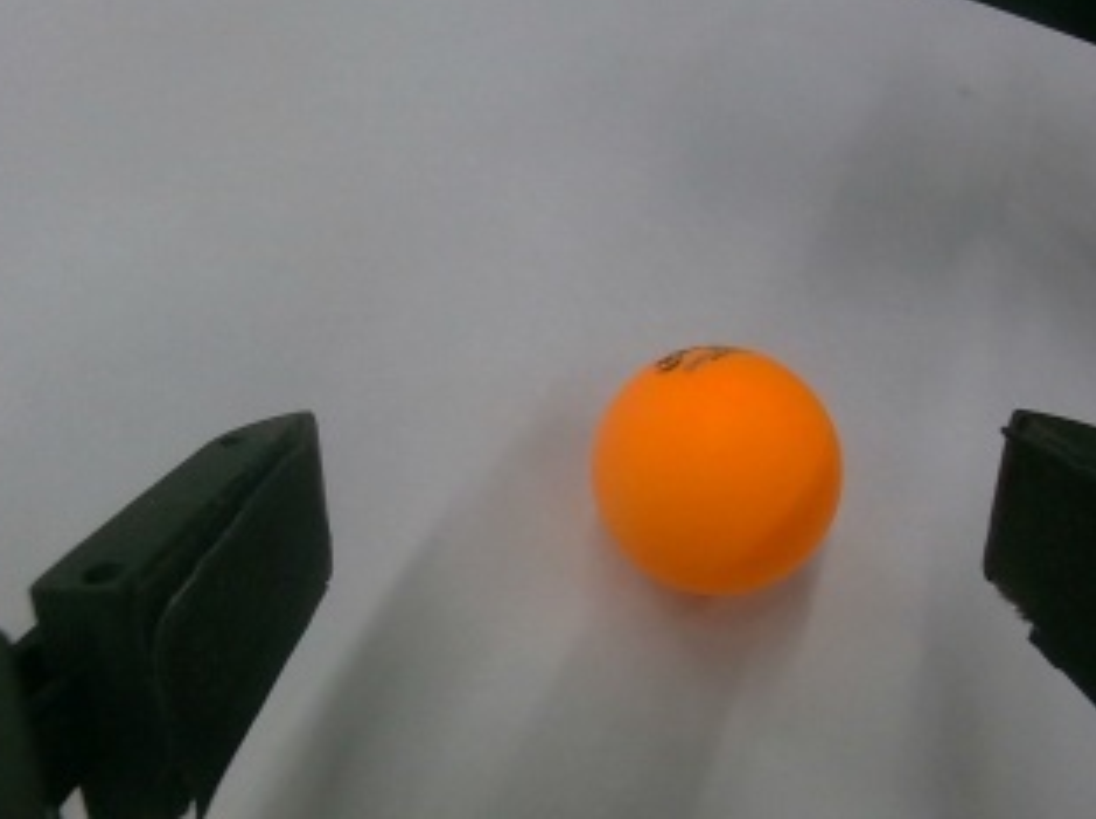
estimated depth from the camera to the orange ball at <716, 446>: 10.9 centimetres.
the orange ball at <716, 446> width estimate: 3.8 centimetres.
